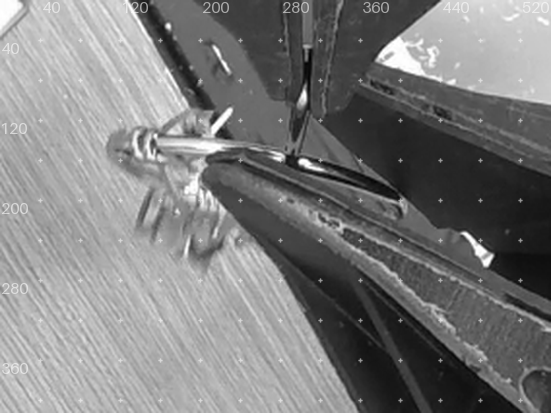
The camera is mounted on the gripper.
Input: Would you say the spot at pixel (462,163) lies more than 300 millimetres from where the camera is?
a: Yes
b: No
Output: b: No
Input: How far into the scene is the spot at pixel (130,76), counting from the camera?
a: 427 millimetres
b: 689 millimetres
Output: a: 427 millimetres
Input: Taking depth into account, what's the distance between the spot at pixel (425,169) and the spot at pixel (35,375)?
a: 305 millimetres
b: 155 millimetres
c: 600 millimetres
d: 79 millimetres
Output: a: 305 millimetres
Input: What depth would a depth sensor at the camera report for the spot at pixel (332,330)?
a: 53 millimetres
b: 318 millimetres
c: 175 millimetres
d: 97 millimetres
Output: c: 175 millimetres
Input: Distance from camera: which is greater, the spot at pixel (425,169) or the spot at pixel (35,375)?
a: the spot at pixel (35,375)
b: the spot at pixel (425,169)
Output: a: the spot at pixel (35,375)
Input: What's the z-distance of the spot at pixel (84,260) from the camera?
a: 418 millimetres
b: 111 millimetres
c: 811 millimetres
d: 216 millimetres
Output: a: 418 millimetres
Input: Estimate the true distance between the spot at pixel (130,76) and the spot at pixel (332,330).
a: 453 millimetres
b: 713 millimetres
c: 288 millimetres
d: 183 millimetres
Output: c: 288 millimetres
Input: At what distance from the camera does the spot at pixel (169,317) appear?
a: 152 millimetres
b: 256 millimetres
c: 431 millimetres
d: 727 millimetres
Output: c: 431 millimetres
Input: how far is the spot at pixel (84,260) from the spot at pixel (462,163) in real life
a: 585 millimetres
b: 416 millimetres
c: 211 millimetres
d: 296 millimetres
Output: d: 296 millimetres
